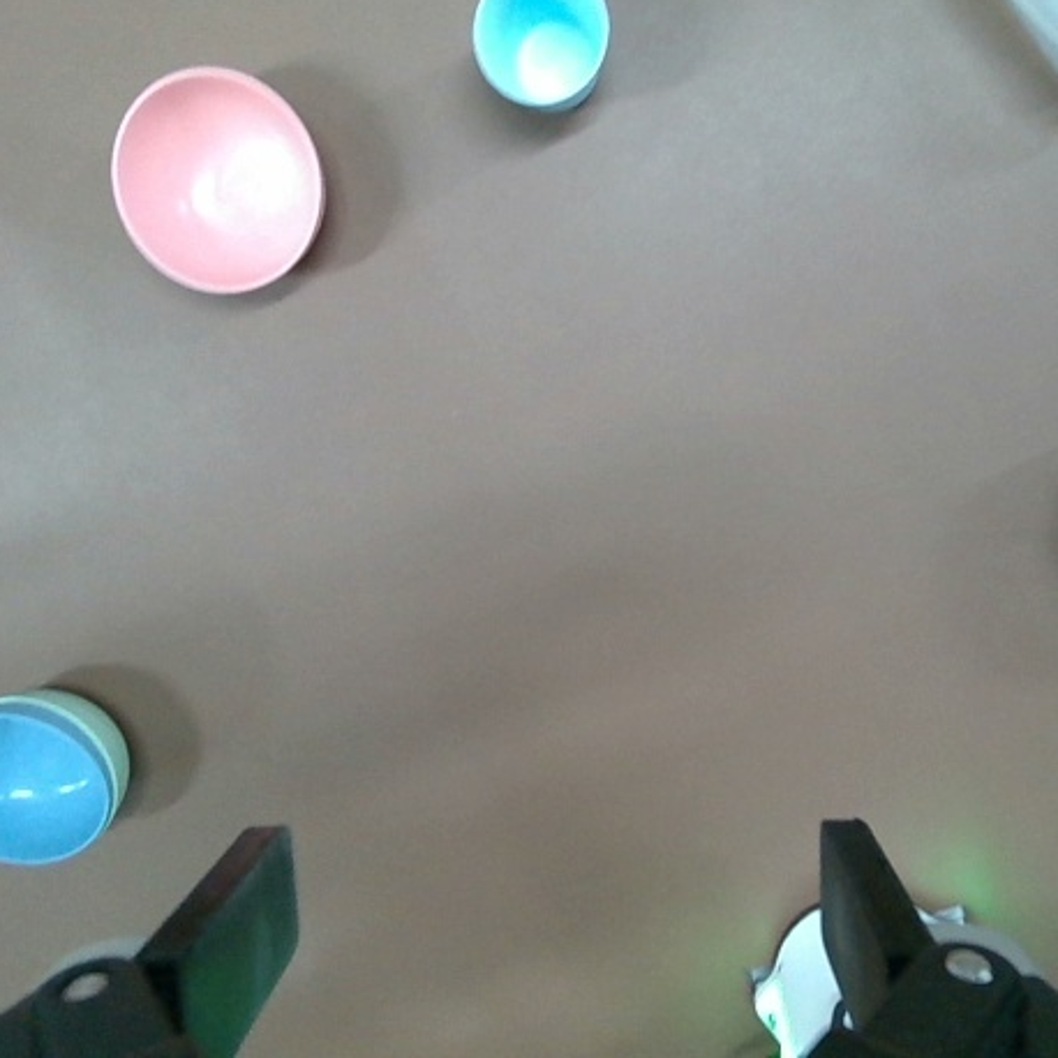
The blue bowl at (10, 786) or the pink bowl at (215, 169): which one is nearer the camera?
The pink bowl.
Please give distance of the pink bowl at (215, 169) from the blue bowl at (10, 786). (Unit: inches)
Approx. 19.6 inches.
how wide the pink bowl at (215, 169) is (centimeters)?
Approx. 13.4 centimeters.
